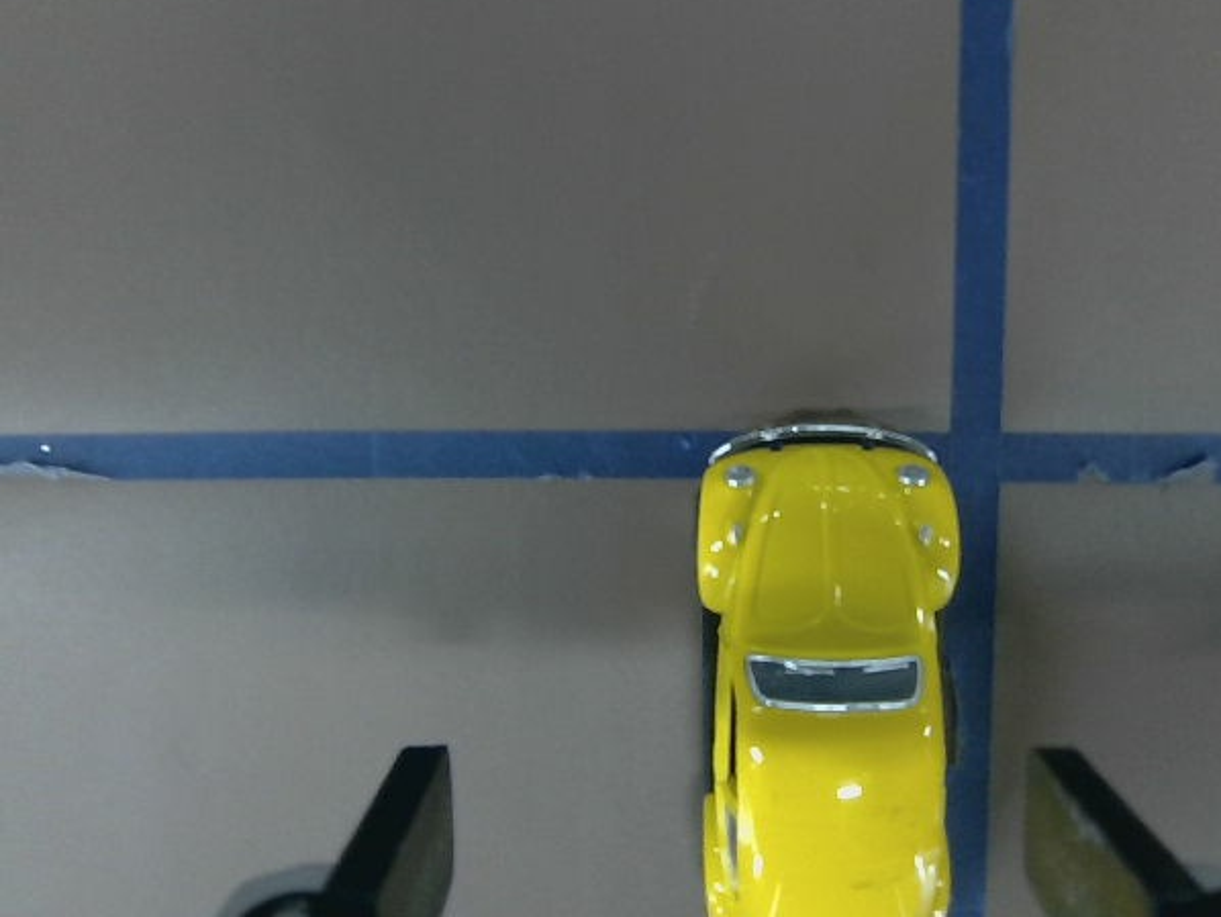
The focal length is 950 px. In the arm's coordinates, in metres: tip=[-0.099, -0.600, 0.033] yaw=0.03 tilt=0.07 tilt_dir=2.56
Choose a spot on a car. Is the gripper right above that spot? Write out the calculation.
Car: at (827, 519)
Spot straight below the gripper: (732, 768)
Offset right in the image ≈ 0.018 m
Offset up in the image ≈ 0.040 m
Image right, in the arm's axes = (cos(yaw), sin(yaw)) = (cos(0.03), sin(0.03)) = (1.000, 0.030)
Image up, in the arm's axes = (-sin(yaw), cos(yaw)) = (-0.030, 1.000)
Move = offset right * image right + offset up * image up = 0.018 * (1.000, 0.030) + 0.040 * (-0.030, 1.000) = (0.017, 0.041) m
Goal = tip + move = (-0.099, -0.600) + (0.017, 0.041) = (-0.082, -0.559) m
Length of the move = sqrt(0.017^2 + 0.041^2) = 0.044 m
Lined up (within 0.02 m)? 0.044 >= 0.02, so no
